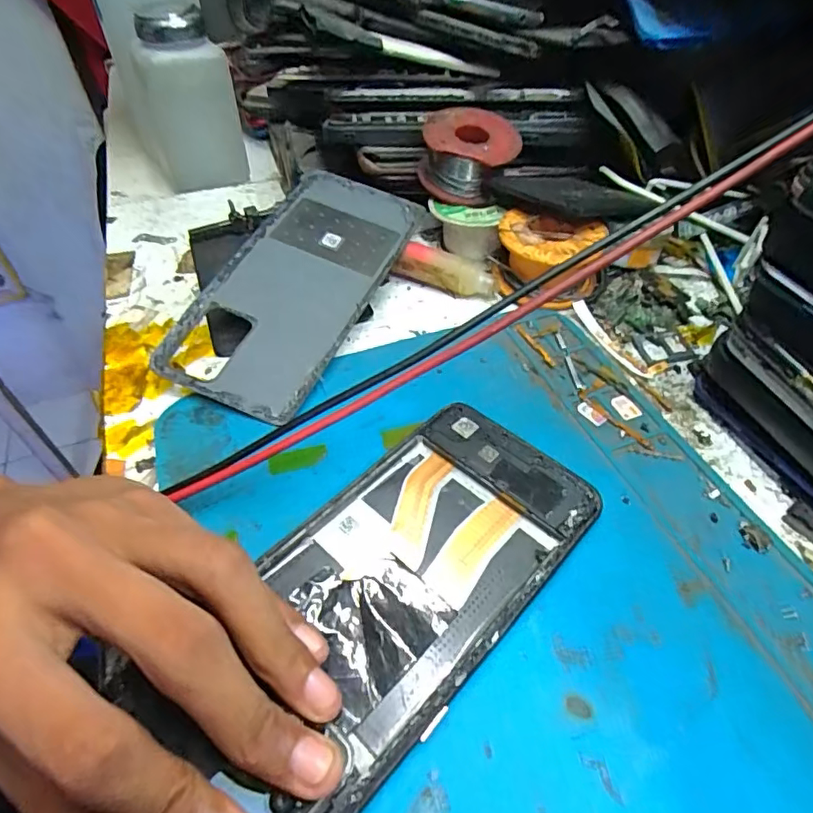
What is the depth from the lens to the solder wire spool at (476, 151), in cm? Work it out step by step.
Edge pixels: (423, 141), (522, 141)
Real size across the line of sight ≈ 5.5 cm
Size in the image = 522 - 423 = 99 px
Focal length ≈ 540 px
Depth = focal length * real size / size in the image = 540 * 5.5 / 99 = 30.0 cm
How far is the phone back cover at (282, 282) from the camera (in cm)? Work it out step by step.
Edge pixels: (358, 183), (213, 401)
Real size across the line of sight ≈ 13.0 cm
Size in the image = sqrt((358 - 213)^2 + (401 - 183)^2) = 262 px
Depth = focal length * real size / size in the image = 540 * 13.0 / 262 = 26.8 cm
